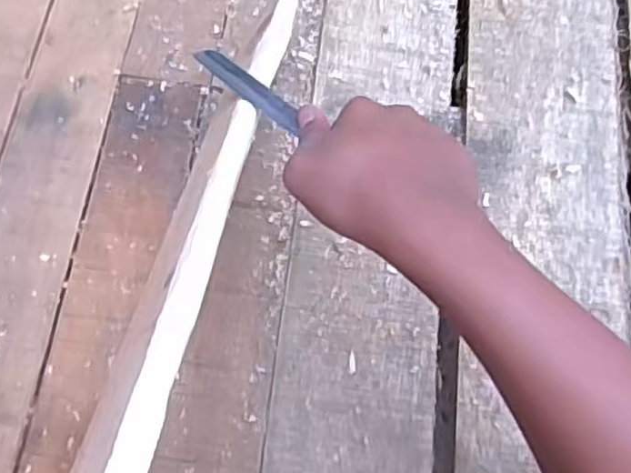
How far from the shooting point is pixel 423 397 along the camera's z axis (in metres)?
0.51

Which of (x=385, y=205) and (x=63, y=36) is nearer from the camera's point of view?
(x=385, y=205)

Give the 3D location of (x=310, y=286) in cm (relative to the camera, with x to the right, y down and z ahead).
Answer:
(-0.4, 3.6, 51.2)

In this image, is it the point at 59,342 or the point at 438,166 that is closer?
the point at 438,166

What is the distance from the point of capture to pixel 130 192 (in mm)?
532

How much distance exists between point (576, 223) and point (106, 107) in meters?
0.39

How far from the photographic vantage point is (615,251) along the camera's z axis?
54.4cm

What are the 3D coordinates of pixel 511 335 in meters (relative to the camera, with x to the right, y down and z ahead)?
(0.089, 0.044, 0.322)

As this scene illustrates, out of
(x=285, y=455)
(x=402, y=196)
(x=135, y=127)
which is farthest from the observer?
(x=135, y=127)

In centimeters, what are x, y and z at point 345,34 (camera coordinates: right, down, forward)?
(2.5, -17.2, 56.7)

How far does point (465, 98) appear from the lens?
0.58 m

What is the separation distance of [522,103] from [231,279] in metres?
0.28

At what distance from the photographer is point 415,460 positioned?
0.49 metres

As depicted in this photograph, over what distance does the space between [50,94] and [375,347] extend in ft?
1.08

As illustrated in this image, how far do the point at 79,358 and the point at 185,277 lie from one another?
17.1cm

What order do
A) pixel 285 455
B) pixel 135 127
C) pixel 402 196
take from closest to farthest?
pixel 402 196
pixel 285 455
pixel 135 127

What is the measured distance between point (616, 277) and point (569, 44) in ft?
0.69

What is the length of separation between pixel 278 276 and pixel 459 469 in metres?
0.18

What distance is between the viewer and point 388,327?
515 mm

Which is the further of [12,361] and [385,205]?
[12,361]

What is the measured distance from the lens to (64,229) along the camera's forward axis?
1.706 feet

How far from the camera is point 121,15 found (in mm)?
574

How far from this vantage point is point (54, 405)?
48.7 cm
